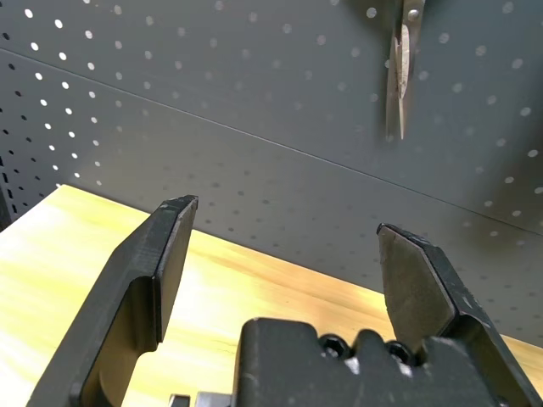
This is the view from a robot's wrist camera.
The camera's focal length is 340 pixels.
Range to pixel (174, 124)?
11.0 in.
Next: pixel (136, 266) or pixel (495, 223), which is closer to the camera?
Pixel (136, 266).
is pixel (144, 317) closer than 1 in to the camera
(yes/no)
No.
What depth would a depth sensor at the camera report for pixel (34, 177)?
13.9 in.
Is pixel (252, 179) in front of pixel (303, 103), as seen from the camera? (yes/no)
No.
